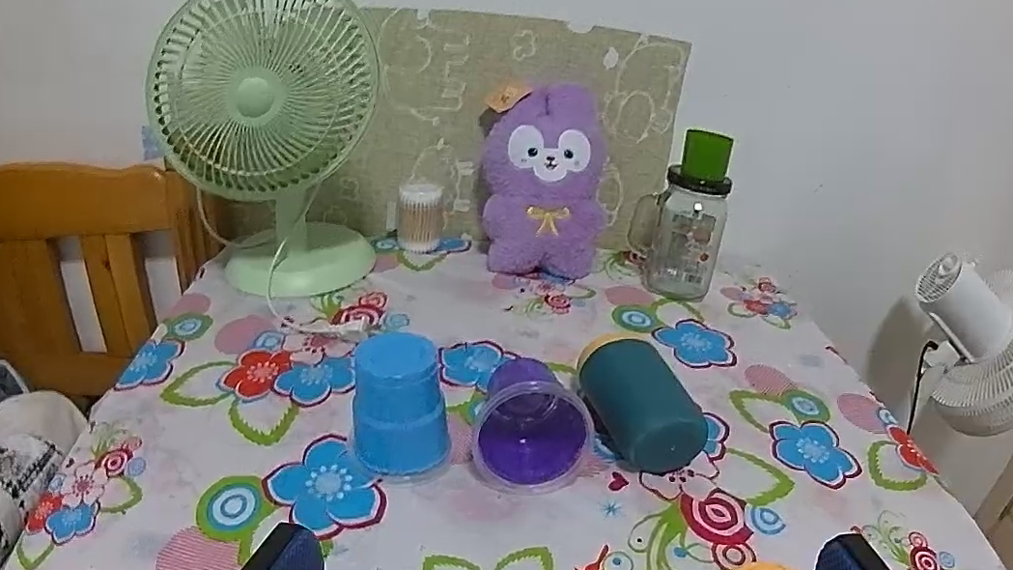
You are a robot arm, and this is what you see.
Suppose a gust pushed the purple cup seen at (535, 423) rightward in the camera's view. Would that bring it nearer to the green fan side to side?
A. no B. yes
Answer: A
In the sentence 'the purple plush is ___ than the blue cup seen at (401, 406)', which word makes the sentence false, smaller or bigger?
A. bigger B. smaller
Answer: B
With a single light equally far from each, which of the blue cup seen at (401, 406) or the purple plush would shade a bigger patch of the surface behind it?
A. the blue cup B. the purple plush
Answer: B
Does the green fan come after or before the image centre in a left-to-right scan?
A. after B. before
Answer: B
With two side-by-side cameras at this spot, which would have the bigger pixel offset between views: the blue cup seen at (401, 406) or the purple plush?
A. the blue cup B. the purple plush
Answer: A
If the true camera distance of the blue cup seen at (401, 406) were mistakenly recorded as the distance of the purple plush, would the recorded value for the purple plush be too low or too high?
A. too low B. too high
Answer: A
